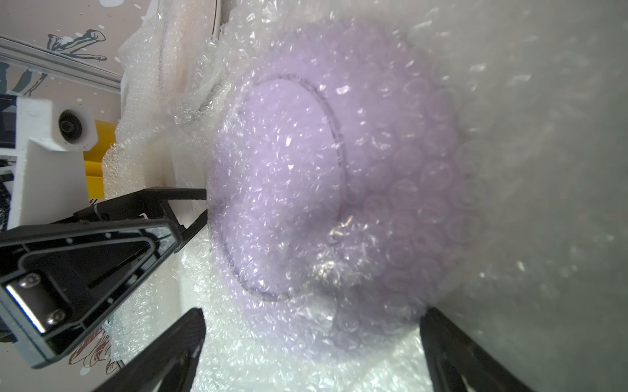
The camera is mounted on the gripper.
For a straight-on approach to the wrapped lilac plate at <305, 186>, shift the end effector four millimetres to the left and forty-one millimetres up.
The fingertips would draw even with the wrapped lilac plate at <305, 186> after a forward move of thirty-eight millimetres.
